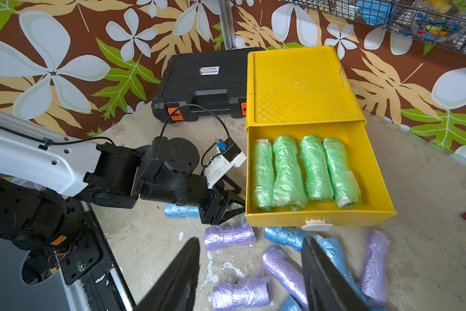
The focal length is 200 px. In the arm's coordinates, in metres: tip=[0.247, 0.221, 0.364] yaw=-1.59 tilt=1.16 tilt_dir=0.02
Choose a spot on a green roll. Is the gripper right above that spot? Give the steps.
Green roll: at (319, 190)
Spot straight below the gripper: (264, 292)
Error right in the image ≈ 0.086 m
Error up in the image ≈ 0.104 m
Image right, in the arm's axes = (cos(yaw), sin(yaw)) = (cos(-1.59), sin(-1.59)) = (-0.019, -1.000)
Image up, in the arm's axes = (-sin(yaw), cos(yaw)) = (1.000, -0.019)
Move = error right · image right + error up · image up = 0.086 · (-0.019, -1.000) + 0.104 · (1.000, -0.019) = (0.102, -0.088) m
Target = tip + move = (0.247, 0.221) + (0.102, -0.088) = (0.349, 0.133) m
Distance to move = √(0.102² + (-0.088)²) = 0.135 m
Lined up (within 0.02 m)? 0.135 ≥ 0.02, so no
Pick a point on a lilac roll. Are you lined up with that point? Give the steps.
Lilac roll: at (276, 265)
Spot straight below the gripper: (264, 292)
Error right in the image ≈ 0.024 m
Error up in the image ≈ 0.038 m
Image right, in the arm's axes = (cos(yaw), sin(yaw)) = (cos(-1.59), sin(-1.59)) = (-0.019, -1.000)
Image up, in the arm's axes = (-sin(yaw), cos(yaw)) = (1.000, -0.019)
Move = error right · image right + error up · image up = 0.024 · (-0.019, -1.000) + 0.038 · (1.000, -0.019) = (0.038, -0.025) m
Target = tip + move = (0.247, 0.221) + (0.038, -0.025) = (0.285, 0.196) m
Distance to move = √(0.038² + (-0.025)²) = 0.045 m
Lined up (within 0.02 m)? 0.045 ≥ 0.02, so no
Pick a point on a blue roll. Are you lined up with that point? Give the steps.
Blue roll: at (174, 211)
Spot straight below the gripper: (264, 292)
Error right in the image ≈ -0.201 m
Error up in the image ≈ 0.137 m
Image right, in the arm's axes = (cos(yaw), sin(yaw)) = (cos(-1.59), sin(-1.59)) = (-0.019, -1.000)
Image up, in the arm's axes = (-sin(yaw), cos(yaw)) = (1.000, -0.019)
Move = error right · image right + error up · image up = -0.201 · (-0.019, -1.000) + 0.137 · (1.000, -0.019) = (0.141, 0.198) m
Target = tip + move = (0.247, 0.221) + (0.141, 0.198) = (0.388, 0.419) m
Distance to move = √(0.141² + 0.198²) = 0.243 m
Lined up (within 0.02 m)? 0.243 ≥ 0.02, so no
